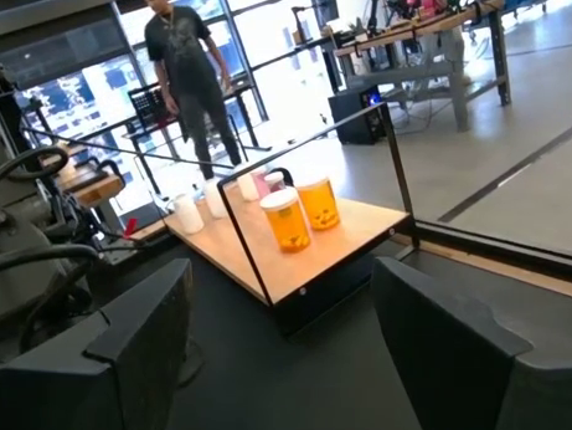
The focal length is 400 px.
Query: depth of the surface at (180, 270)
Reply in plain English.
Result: 0.09 m or so.
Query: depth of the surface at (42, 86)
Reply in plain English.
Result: 3.52 m or so.
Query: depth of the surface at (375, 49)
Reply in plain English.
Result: 3.57 m or so.
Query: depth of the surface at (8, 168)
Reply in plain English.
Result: 0.33 m or so.
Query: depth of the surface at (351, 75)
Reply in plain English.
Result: 3.66 m or so.
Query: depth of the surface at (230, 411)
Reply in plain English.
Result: 0.36 m or so.
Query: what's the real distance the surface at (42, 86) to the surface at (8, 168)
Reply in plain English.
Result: Best guess: 3.95 m.
